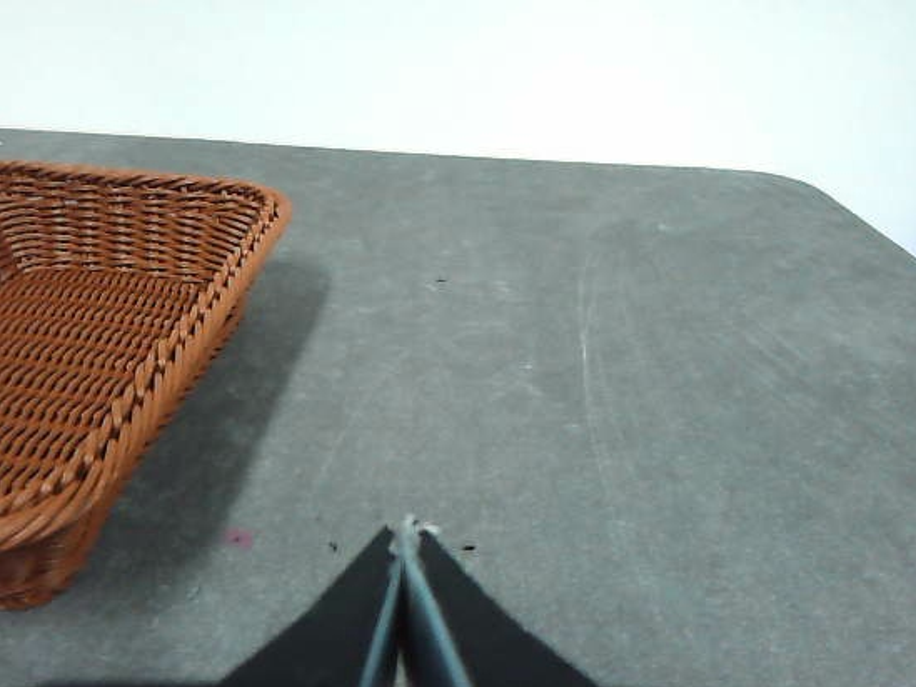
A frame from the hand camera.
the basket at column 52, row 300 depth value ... 15.7 inches.
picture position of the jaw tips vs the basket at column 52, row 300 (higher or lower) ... Lower.
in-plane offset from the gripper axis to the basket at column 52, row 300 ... Left: 7.4 inches, down: 1.0 inches.
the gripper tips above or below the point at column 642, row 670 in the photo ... Above.
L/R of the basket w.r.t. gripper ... Left.
